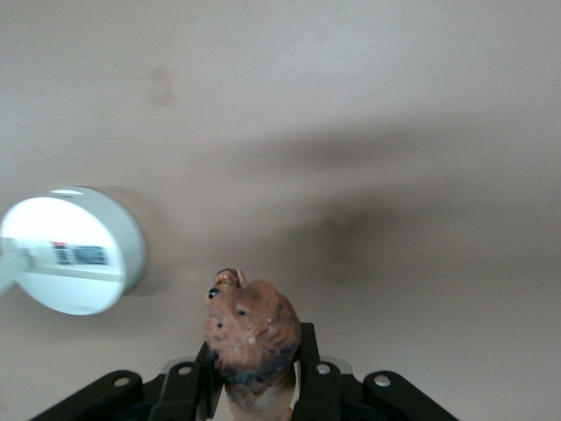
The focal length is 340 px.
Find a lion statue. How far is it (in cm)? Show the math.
Position in the image: (252, 338)
Endpoints: (207, 344), (299, 344)
Span in the image = 299 - 207 = 92 px
True span ~ 3.4 cm
Depth = focal length * true span / span in the image = 340 * 3.4 / 92 = 12.6 cm
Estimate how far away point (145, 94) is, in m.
0.277
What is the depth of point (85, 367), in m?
0.398
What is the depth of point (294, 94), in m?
0.261
